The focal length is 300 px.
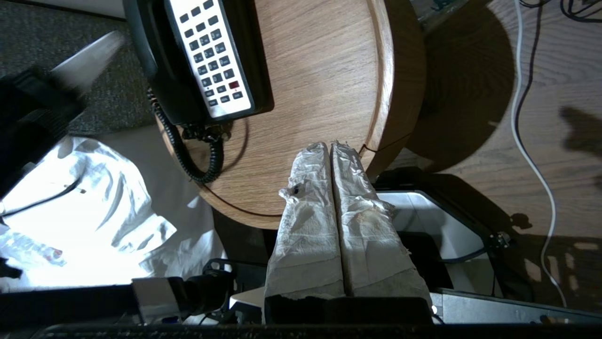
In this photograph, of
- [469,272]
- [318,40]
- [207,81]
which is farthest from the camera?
[469,272]

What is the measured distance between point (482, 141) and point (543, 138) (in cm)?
12.7

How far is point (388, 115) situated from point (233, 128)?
23.0cm

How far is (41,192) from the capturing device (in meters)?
0.678

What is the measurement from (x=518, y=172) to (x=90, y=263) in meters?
1.100

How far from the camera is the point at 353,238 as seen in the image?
83mm

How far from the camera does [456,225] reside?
2.095 ft

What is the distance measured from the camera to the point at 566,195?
721 mm

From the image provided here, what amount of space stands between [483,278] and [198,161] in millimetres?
607

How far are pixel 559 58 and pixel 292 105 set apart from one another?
2.179 feet

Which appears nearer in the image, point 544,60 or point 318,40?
point 318,40

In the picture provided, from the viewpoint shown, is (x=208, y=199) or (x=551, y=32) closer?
(x=208, y=199)

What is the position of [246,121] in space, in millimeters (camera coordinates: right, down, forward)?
(-76, -67, 417)

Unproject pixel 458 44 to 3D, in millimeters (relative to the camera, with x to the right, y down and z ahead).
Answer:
(391, -313, 750)

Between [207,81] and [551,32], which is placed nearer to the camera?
[207,81]

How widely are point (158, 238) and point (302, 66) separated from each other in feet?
2.014

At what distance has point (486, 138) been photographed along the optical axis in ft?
2.564

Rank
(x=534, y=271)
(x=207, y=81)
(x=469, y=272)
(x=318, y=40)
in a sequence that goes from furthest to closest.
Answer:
(x=534, y=271), (x=469, y=272), (x=207, y=81), (x=318, y=40)

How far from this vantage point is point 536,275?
31.97 inches

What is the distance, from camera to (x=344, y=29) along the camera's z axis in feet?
0.988

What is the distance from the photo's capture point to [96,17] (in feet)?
2.238

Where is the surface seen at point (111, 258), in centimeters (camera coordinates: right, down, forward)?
(-45.9, 21.2, 72.3)

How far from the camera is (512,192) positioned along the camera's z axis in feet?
2.574
